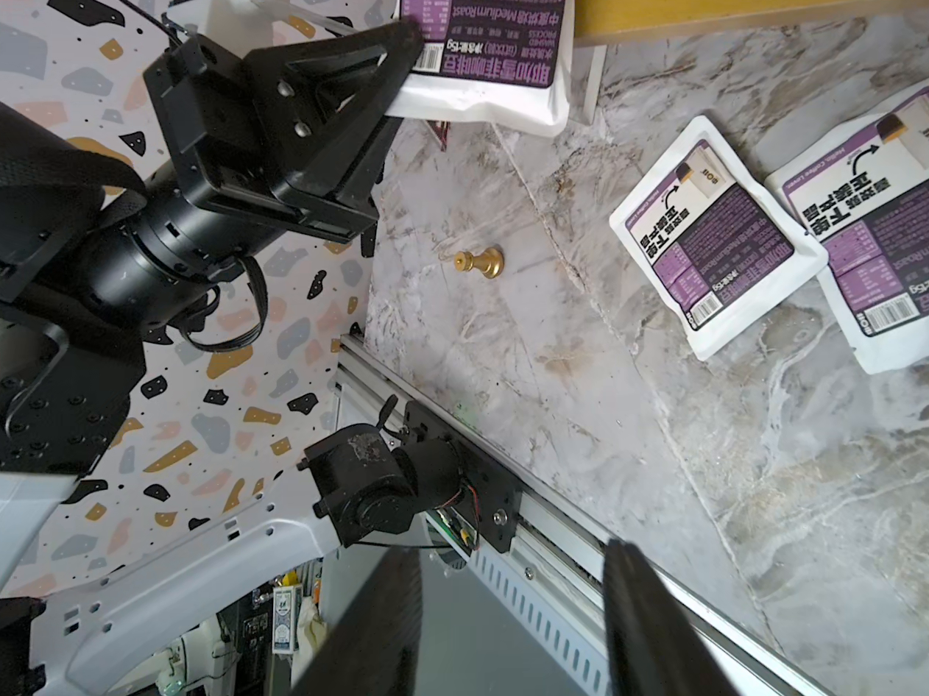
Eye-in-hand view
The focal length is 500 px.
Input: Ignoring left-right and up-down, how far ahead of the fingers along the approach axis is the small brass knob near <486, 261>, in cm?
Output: 37.7
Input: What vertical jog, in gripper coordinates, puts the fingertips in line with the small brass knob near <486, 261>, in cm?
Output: down 10.5
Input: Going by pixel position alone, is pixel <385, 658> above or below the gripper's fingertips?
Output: below
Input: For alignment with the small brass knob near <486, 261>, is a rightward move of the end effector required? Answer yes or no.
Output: no
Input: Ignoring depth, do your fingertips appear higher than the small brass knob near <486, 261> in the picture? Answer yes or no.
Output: no
